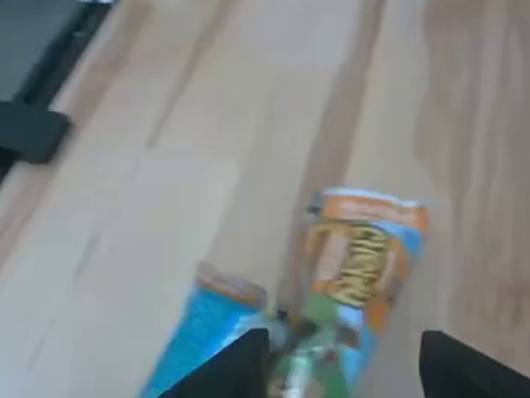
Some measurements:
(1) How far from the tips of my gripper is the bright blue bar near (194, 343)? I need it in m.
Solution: 0.056 m
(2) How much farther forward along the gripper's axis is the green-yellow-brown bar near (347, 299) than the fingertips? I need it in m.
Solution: 0.032 m
